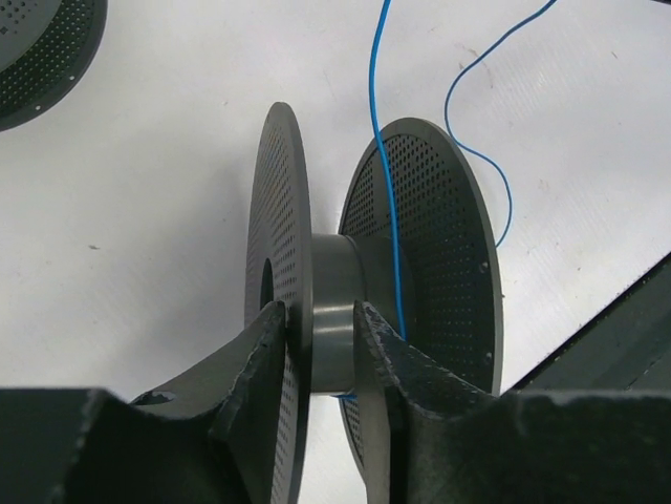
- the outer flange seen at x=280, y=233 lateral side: left
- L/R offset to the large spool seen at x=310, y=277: left 0.3cm
